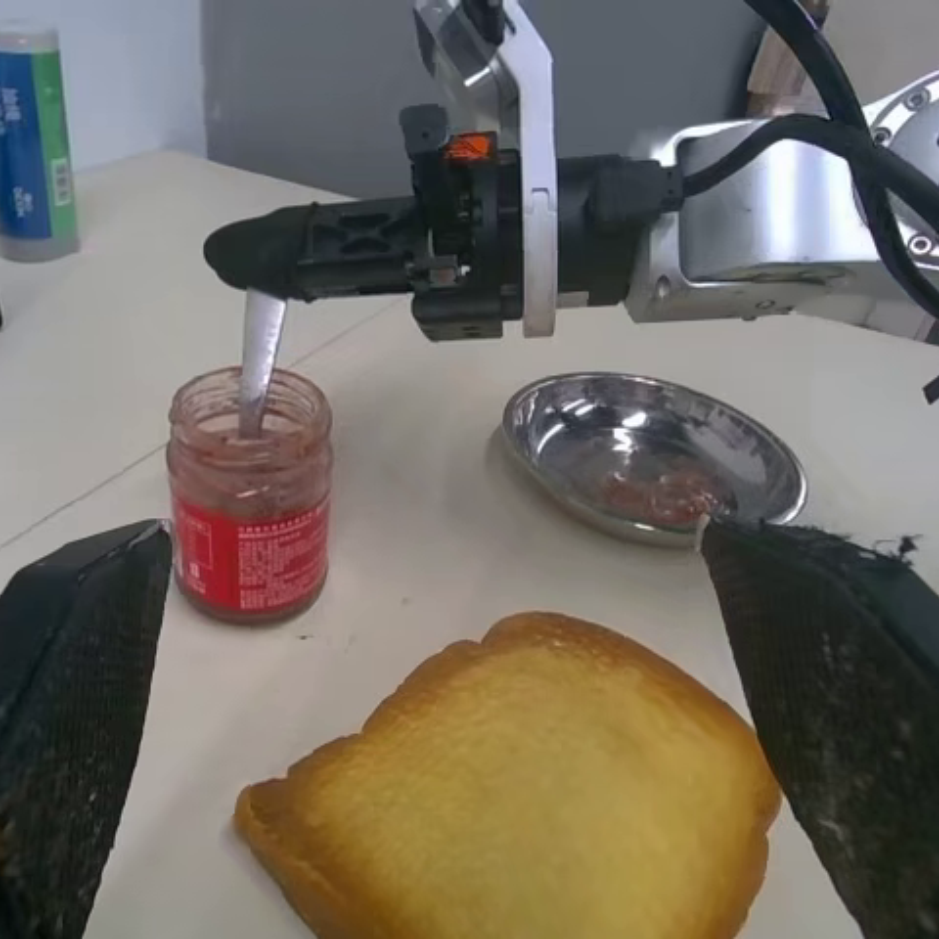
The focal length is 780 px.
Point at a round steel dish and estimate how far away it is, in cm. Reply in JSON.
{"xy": [656, 450], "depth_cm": 38.5}
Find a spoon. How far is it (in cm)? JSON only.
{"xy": [259, 362], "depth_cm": 26.4}
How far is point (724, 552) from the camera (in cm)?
9.6
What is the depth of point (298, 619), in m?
0.282
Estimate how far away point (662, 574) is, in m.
0.317
